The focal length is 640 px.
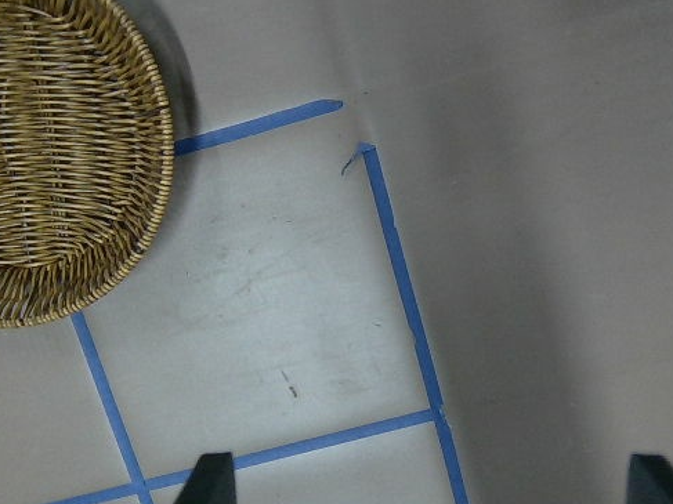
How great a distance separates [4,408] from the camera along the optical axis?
485 mm

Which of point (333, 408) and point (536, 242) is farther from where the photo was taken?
point (333, 408)

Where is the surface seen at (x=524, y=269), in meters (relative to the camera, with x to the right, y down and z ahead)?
(0.133, 0.013, 0.446)

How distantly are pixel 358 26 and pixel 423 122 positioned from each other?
7.6 cm

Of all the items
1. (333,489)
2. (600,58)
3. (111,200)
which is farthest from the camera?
(333,489)

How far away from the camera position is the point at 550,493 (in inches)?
18.69

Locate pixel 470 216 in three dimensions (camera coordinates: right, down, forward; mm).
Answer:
(93, -25, 442)

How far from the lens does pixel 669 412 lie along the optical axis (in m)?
0.459

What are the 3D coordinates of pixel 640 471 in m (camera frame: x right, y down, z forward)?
(0.066, 0.048, 0.135)

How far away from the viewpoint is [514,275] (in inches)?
17.60

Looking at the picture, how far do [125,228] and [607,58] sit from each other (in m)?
0.345

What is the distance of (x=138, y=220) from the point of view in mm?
435

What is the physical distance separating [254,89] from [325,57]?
0.052 meters

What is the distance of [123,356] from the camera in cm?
47.4

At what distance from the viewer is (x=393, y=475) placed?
18.85 inches

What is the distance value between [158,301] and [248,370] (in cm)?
8.2

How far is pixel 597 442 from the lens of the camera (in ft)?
1.528

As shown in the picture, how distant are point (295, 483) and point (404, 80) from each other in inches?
12.06

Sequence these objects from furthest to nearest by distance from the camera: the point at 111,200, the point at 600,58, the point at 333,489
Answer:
the point at 333,489, the point at 111,200, the point at 600,58

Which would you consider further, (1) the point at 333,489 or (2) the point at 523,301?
(1) the point at 333,489

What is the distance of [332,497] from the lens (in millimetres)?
485

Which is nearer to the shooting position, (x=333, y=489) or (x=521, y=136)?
(x=521, y=136)

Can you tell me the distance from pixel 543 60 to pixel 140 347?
0.347 meters
